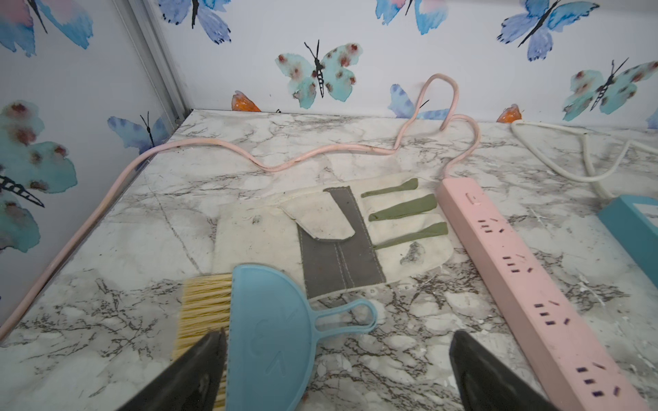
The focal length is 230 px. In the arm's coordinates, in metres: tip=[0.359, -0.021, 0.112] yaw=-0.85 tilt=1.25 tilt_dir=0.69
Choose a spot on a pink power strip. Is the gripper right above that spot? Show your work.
Pink power strip: pixel (527, 284)
Going straight down, the gripper lands at: (324, 389)
Offset right in the picture ≈ 0.170 m
Offset up in the picture ≈ 0.063 m
Picture right, in the arm's axes = (cos(yaw), sin(yaw)) = (cos(-0.85), sin(-0.85)) = (0.660, -0.751)
Picture up, in the arm's axes = (-sin(yaw), cos(yaw)) = (0.751, 0.660)
Move = offset right × picture right + offset up × picture up = 0.170 × (0.660, -0.751) + 0.063 × (0.751, 0.660) = (0.160, -0.086) m
Target = tip + move = (0.359, -0.021) + (0.160, -0.086) = (0.519, -0.107) m
Distance to move = √(0.160² + (-0.086)²) = 0.182 m
Lined up (within 0.02 m)? 0.182 ≥ 0.02, so no
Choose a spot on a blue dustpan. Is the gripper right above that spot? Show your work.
Blue dustpan: pixel (271, 338)
Going straight down, the gripper lands at: (324, 389)
Offset right in the picture ≈ -0.042 m
Offset up in the picture ≈ 0.029 m
Picture right, in the arm's axes = (cos(yaw), sin(yaw)) = (cos(-0.85), sin(-0.85)) = (0.660, -0.751)
Picture up, in the arm's axes = (-sin(yaw), cos(yaw)) = (0.751, 0.660)
Move = offset right × picture right + offset up × picture up = -0.042 × (0.660, -0.751) + 0.029 × (0.751, 0.660) = (-0.006, 0.051) m
Target = tip + move = (0.359, -0.021) + (-0.006, 0.051) = (0.353, 0.030) m
Distance to move = √((-0.006)² + 0.051²) = 0.051 m
Lined up (within 0.02 m)? 0.051 ≥ 0.02, so no
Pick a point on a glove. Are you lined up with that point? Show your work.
Glove: pixel (330, 235)
Going straight down, the gripper lands at: (324, 389)
Offset right in the picture ≈ 0.005 m
Offset up in the picture ≈ 0.122 m
Picture right, in the arm's axes = (cos(yaw), sin(yaw)) = (cos(-0.85), sin(-0.85)) = (0.660, -0.751)
Picture up, in the arm's axes = (-sin(yaw), cos(yaw)) = (0.751, 0.660)
Move = offset right × picture right + offset up × picture up = 0.005 × (0.660, -0.751) + 0.122 × (0.751, 0.660) = (0.095, 0.077) m
Target = tip + move = (0.359, -0.021) + (0.095, 0.077) = (0.454, 0.056) m
Distance to move = √(0.095² + 0.077²) = 0.122 m
Lined up (within 0.02 m)? 0.122 ≥ 0.02, so no
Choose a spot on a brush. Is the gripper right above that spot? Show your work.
Brush: pixel (202, 309)
Going straight down, the gripper lands at: (324, 389)
Offset right in the picture ≈ -0.099 m
Offset up in the picture ≈ 0.047 m
Picture right, in the arm's axes = (cos(yaw), sin(yaw)) = (cos(-0.85), sin(-0.85)) = (0.660, -0.751)
Picture up, in the arm's axes = (-sin(yaw), cos(yaw)) = (0.751, 0.660)
Move = offset right × picture right + offset up × picture up = -0.099 × (0.660, -0.751) + 0.047 × (0.751, 0.660) = (-0.030, 0.105) m
Target = tip + move = (0.359, -0.021) + (-0.030, 0.105) = (0.329, 0.084) m
Distance to move = √((-0.030)² + 0.105²) = 0.109 m
Lined up (within 0.02 m)? 0.109 ≥ 0.02, so no
